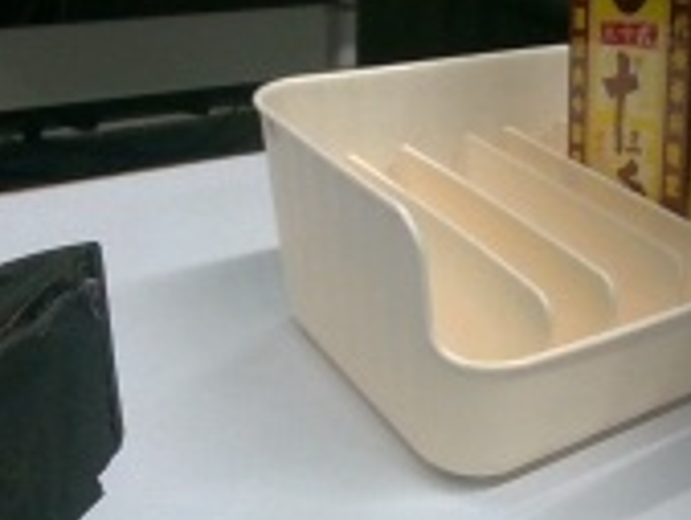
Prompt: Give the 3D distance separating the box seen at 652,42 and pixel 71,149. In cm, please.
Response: ~204.6 cm

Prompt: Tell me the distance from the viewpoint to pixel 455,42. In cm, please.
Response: Looks like 265.1 cm.

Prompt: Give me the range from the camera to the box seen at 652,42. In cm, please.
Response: Looks like 29.4 cm.

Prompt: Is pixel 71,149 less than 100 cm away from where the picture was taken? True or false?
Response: false

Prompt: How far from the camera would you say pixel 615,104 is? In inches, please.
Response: Close to 12.3 in.

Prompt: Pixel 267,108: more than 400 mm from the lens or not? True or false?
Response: false

